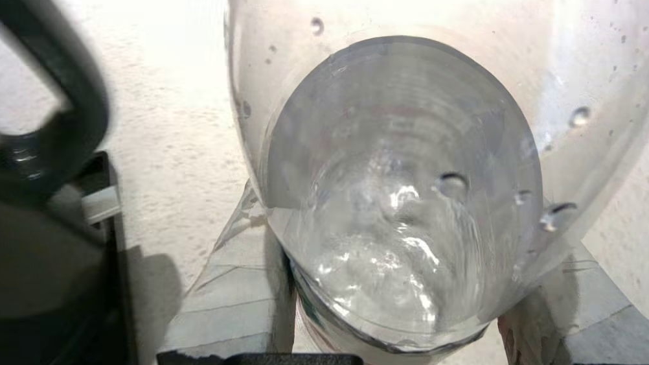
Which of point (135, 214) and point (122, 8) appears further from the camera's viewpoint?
point (122, 8)

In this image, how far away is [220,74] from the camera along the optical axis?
340 mm

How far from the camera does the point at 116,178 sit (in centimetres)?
29.6

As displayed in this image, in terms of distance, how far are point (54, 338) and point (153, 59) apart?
0.730ft

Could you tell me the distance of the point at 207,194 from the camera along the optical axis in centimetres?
28.6

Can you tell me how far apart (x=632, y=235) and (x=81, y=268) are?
1.063 ft

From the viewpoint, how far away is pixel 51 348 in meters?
0.222

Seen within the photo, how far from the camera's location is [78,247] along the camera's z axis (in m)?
0.229

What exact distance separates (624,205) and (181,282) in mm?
286

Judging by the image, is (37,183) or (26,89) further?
(26,89)

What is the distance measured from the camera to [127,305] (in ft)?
0.814

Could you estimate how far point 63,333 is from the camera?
22.5 cm

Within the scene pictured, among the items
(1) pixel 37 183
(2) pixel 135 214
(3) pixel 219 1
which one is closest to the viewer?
(1) pixel 37 183

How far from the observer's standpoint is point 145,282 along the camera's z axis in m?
0.261

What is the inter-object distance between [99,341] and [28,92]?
0.225m

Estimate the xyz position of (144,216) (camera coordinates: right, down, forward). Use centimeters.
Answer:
(-11.7, 2.2, 28.2)

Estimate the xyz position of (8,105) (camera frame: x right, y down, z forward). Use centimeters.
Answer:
(-24.8, -6.1, 34.3)
